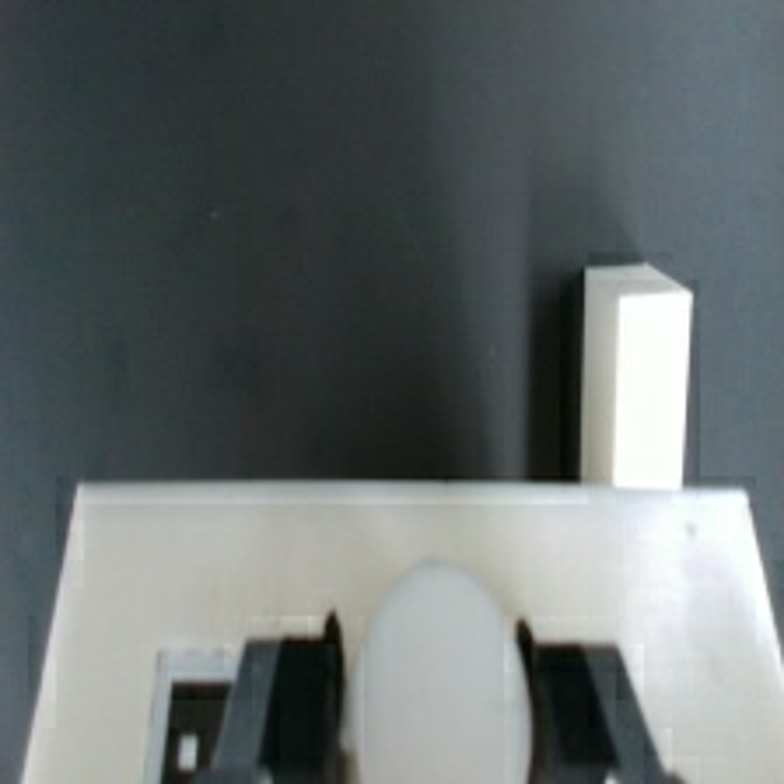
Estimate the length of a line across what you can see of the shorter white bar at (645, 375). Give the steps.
Physical size ≈ 3.0 cm
Endpoints: (586, 374), (687, 377)
Apparent size = √((687 − 586)² + (377 − 374)²) = 101 px
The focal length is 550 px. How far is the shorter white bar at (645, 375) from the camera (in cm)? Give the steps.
Distance from the camera = focal length × physical size ÷ apparent size = 550 × 3.0 ÷ 101 = 16.3 cm
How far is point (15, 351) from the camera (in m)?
0.190
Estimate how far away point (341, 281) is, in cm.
18.6
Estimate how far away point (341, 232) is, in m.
0.184
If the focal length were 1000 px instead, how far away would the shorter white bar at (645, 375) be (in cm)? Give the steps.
Distance from the camera = focal length × physical size ÷ apparent size = 1000 × 3.0 ÷ 101 = 29.7 cm
